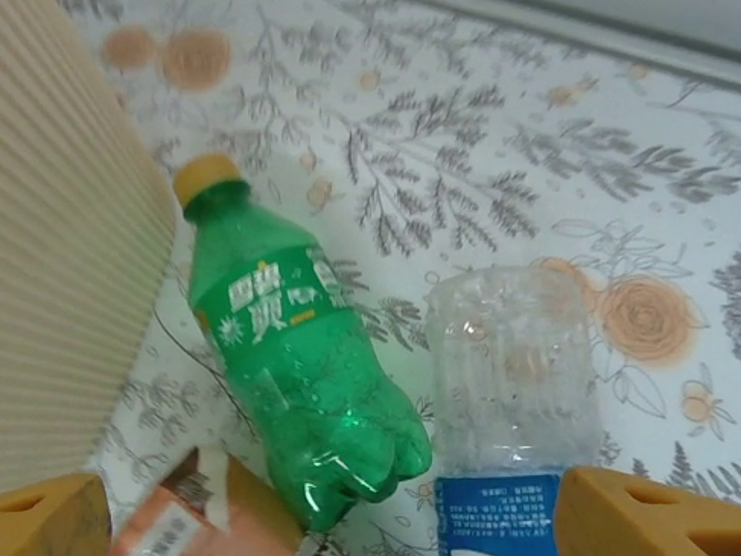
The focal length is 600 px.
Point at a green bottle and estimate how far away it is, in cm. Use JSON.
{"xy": [344, 436], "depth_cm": 21.7}
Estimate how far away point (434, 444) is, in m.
0.263
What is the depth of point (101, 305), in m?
0.240
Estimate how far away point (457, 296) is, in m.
0.254
